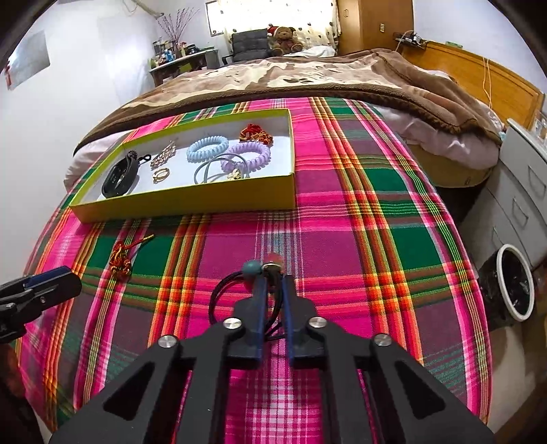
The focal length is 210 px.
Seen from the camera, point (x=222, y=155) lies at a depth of 0.226m.
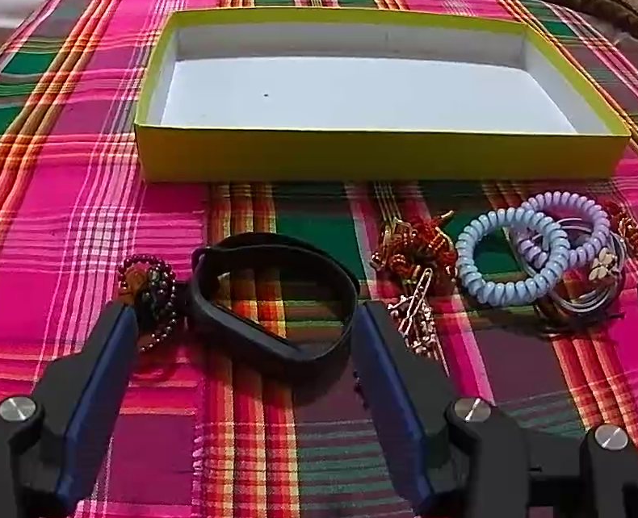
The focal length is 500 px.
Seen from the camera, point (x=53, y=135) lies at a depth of 0.249m.
